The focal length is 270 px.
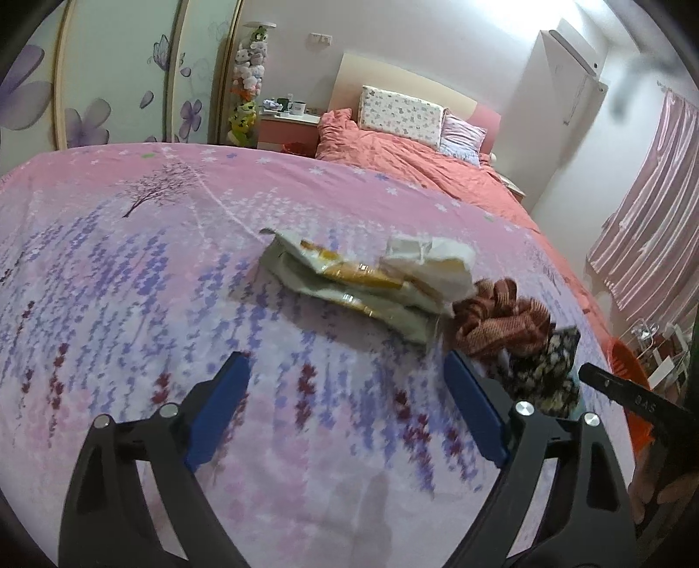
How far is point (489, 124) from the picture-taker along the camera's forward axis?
1797 mm

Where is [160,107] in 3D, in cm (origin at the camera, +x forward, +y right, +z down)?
(87.5, -93.2, -88.8)

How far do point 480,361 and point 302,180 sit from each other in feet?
0.911

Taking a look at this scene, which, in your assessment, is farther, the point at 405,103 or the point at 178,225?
the point at 405,103

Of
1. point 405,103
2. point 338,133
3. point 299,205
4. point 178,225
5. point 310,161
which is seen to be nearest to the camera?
point 178,225

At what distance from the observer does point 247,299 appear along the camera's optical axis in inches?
6.77

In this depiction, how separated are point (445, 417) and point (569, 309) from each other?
1.006 feet

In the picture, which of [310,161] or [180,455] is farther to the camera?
[310,161]

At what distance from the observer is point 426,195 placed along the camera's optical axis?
389 millimetres

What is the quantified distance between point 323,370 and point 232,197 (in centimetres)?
20.1

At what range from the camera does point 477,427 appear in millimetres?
78

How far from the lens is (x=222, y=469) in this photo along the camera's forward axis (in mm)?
96

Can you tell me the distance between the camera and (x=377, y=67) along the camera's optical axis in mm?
1485

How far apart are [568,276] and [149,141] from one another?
2.196m

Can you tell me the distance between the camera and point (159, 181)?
0.241 meters

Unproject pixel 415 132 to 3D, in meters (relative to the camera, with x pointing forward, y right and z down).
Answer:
(1.683, 0.492, -1.106)

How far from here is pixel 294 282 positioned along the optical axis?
185mm

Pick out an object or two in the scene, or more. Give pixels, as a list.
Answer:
- red-brown scrunchie [498, 318]
